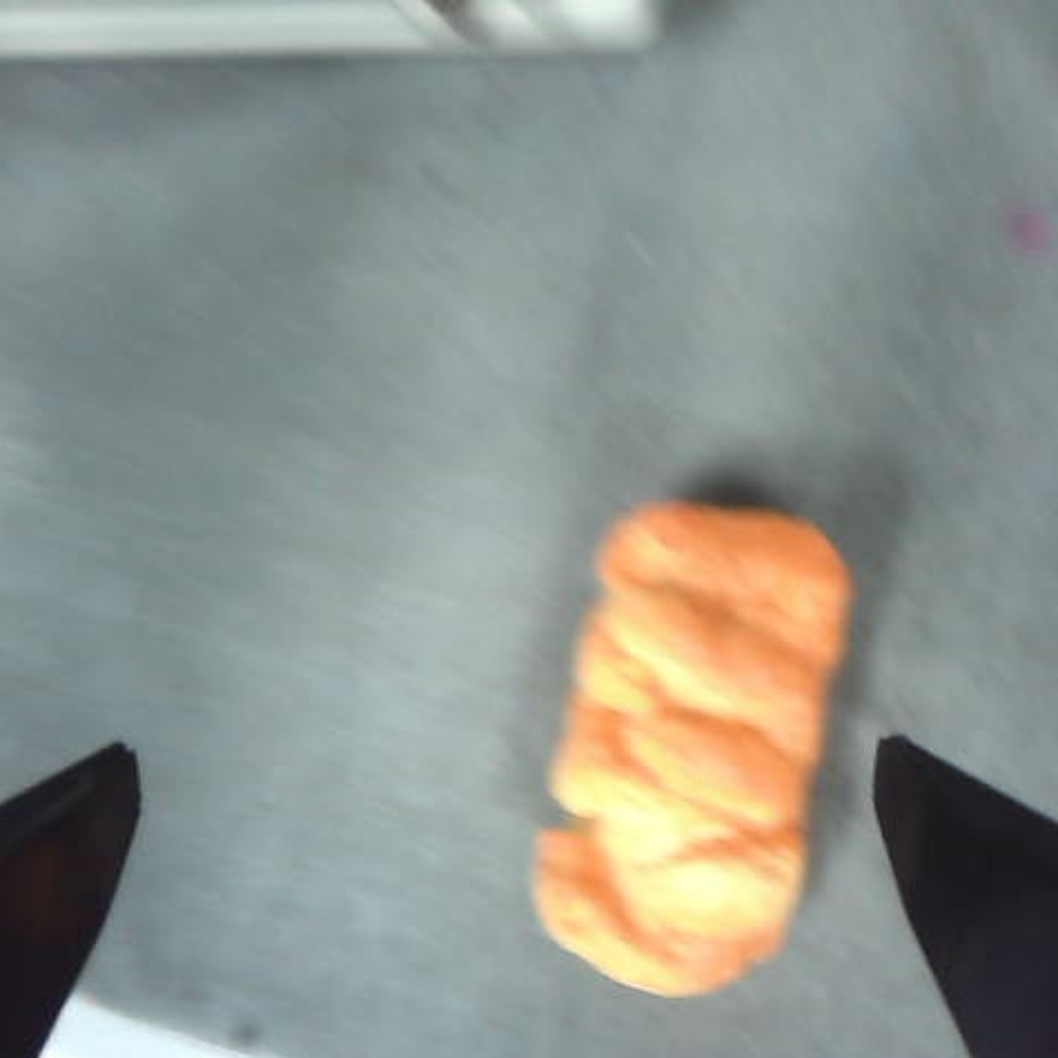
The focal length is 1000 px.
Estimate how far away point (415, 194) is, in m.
0.300
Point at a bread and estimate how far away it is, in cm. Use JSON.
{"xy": [693, 747], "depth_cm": 21.6}
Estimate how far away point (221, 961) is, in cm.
29.1
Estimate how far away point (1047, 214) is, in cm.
24.3
